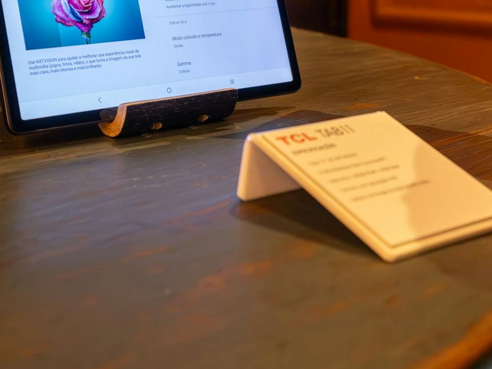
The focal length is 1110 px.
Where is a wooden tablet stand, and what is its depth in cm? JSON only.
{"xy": [168, 113], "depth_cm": 86.5}
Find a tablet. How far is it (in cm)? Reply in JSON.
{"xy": [127, 2], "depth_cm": 88.9}
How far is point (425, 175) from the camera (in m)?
0.72
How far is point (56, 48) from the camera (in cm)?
85.5
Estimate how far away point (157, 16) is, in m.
0.90
